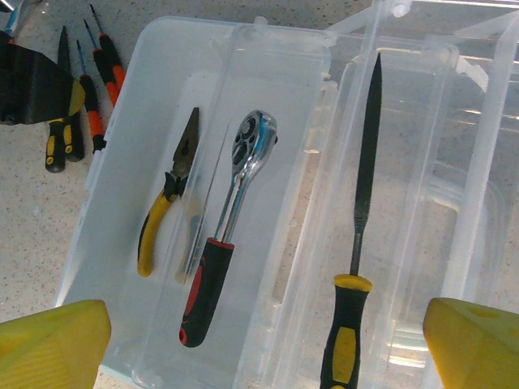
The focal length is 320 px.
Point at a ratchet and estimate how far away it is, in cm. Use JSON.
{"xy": [235, 203], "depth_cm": 19.5}
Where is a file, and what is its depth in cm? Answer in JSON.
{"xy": [364, 186], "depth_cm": 15.3}
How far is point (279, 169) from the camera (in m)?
0.281
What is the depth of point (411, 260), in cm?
24.7
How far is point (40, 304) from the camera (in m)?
0.322
